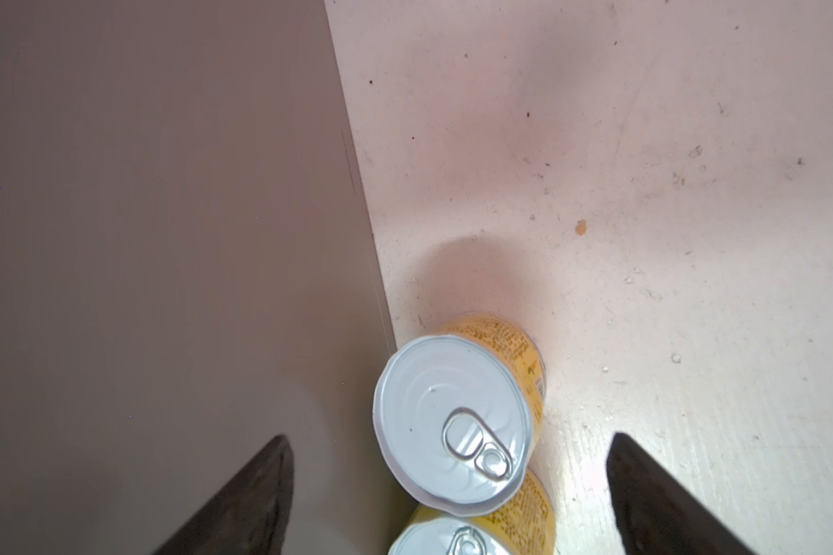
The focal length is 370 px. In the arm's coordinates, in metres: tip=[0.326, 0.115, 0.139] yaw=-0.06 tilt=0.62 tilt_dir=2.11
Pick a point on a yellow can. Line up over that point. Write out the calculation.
Yellow can: pixel (455, 408)
Spot straight below the gripper: (499, 376)
Offset right in the picture ≈ -0.020 m
Offset up in the picture ≈ -0.015 m
Picture right, in the arm's axes = (cos(yaw), sin(yaw)) = (cos(-0.06), sin(-0.06)) = (0.998, -0.060)
Picture up, in the arm's axes = (-sin(yaw), cos(yaw)) = (0.060, 0.998)
Move = offset right × picture right + offset up × picture up = -0.020 × (0.998, -0.060) + (-0.015) × (0.060, 0.998) = (-0.021, -0.014) m
Target = tip + move = (0.326, 0.115) + (-0.021, -0.014) = (0.305, 0.101) m
Length of the move = √((-0.021)² + (-0.014)²) = 0.025 m
Lined up already (within 0.02 m)? 0.025 ≥ 0.02, so no
